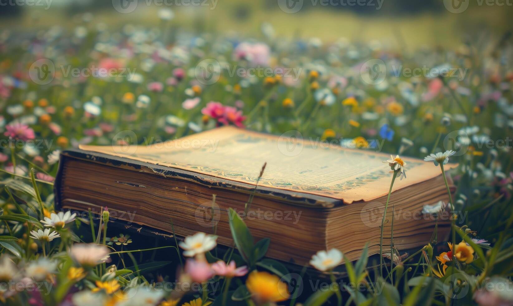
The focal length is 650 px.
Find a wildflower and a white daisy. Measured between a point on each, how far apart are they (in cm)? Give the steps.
Wildflower: at (266, 287), depth: about 32.4 cm
White daisy: at (88, 253), depth: about 34.3 cm
Gap in the image plane: about 9.4 cm
Depth gap = 34.3 - 32.4 = 1.9 cm
Straight-line distance = sqrt(gap in the image plane^2 + depth gap^2) = sqrt(9.4^2 + 1.9^2) = 9.6 cm
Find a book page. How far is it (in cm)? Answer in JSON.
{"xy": [280, 165], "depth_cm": 48.4}
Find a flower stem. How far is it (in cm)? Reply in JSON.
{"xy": [384, 224], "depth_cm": 43.4}
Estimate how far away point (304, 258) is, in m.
0.399
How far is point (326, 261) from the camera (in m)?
0.365
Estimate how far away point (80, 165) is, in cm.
47.8
